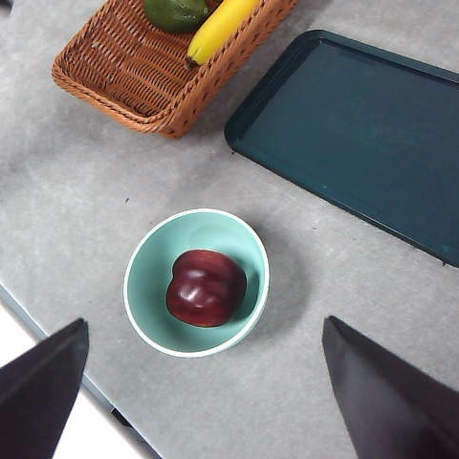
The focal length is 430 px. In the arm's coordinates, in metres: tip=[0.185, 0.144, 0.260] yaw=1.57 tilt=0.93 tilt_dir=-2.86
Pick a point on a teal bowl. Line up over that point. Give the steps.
Teal bowl: at (199, 229)
Spot straight below the gripper: (314, 416)
Gap right in the image ≈ -0.073 m
Gap up in the image ≈ 0.145 m
Image right, in the arm's axes = (cos(yaw), sin(yaw)) = (cos(1.57), sin(1.57)) = (0.001, 1.000)
Image up, in the arm's axes = (-sin(yaw), cos(yaw)) = (-1.000, 0.001)
Move = gap right × image right + gap up × image up = -0.073 × (0.001, 1.000) + 0.145 × (-1.000, 0.001) = (-0.145, -0.073) m
Target = tip + move = (0.185, 0.144) + (-0.145, -0.073) = (0.040, 0.071) m
Length of the move = √((-0.145)² + (-0.073)²) = 0.162 m
Lined up already (within 0.02 m)? 0.162 ≥ 0.02, so no
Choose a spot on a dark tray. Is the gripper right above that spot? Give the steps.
Dark tray: at (392, 136)
Spot straight below the gripper: (314, 416)
Gap right in the image ≈ 0.098 m
Gap up in the image ≈ 0.229 m
Image right, in the arm's axes = (cos(yaw), sin(yaw)) = (cos(1.57), sin(1.57)) = (0.001, 1.000)
Image up, in the arm's axes = (-sin(yaw), cos(yaw)) = (-1.000, 0.001)
Move = gap right × image right + gap up × image up = 0.098 × (0.001, 1.000) + 0.229 × (-1.000, 0.001) = (-0.229, 0.098) m
Target = tip + move = (0.185, 0.144) + (-0.229, 0.098) = (-0.044, 0.242) m
Length of the move = √((-0.229)² + 0.098²) = 0.249 m
Lined up (within 0.02 m)? 0.249 ≥ 0.02, so no
